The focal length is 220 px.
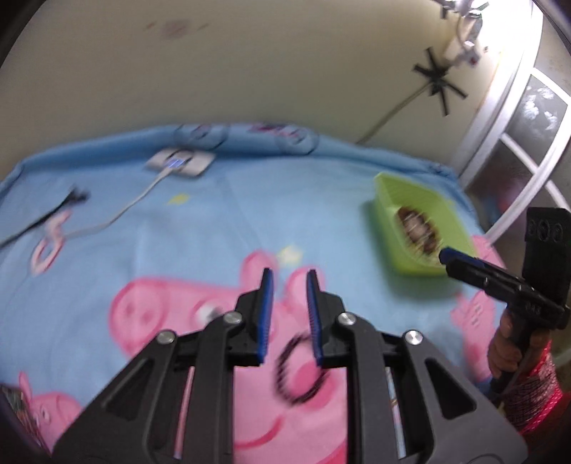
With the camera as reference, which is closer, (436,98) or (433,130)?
(436,98)

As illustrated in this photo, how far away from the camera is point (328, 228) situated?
0.923 ft

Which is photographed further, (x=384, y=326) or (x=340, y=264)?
(x=340, y=264)

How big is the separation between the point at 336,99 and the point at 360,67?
76 mm

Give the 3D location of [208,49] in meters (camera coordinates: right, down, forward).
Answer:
(-0.111, -0.245, 0.215)

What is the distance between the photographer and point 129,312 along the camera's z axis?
0.153 m

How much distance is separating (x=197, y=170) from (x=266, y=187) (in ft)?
0.335

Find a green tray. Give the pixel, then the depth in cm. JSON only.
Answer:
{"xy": [443, 200], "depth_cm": 33.4}

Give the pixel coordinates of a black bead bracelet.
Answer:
(298, 371)

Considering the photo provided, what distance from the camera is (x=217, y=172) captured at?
0.994ft

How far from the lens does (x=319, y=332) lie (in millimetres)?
72

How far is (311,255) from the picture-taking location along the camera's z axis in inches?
9.76

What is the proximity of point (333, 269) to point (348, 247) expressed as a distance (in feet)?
0.137

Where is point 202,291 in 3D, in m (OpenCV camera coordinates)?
(-0.081, 0.061, 0.190)

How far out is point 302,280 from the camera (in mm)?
224

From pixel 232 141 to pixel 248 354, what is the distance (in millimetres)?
314

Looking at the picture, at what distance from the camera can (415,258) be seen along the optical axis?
21.3 centimetres

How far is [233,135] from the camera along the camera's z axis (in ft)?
1.019
